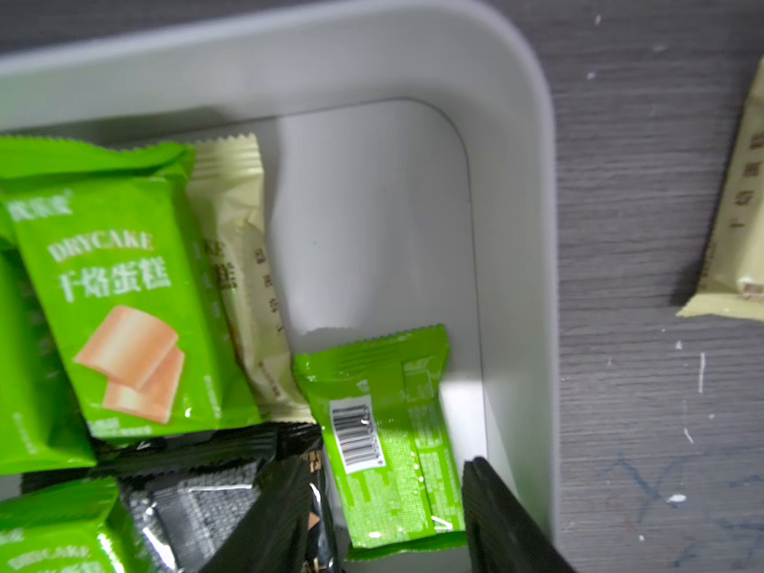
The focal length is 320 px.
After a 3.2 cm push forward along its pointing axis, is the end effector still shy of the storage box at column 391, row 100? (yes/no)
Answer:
yes
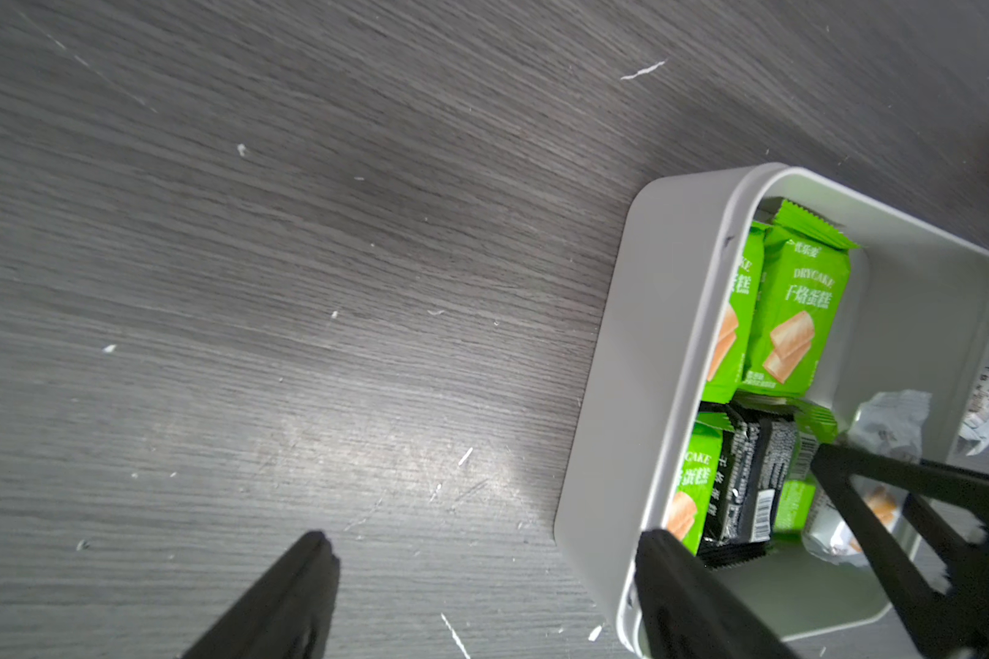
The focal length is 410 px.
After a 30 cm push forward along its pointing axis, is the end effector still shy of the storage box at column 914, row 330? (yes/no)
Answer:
no
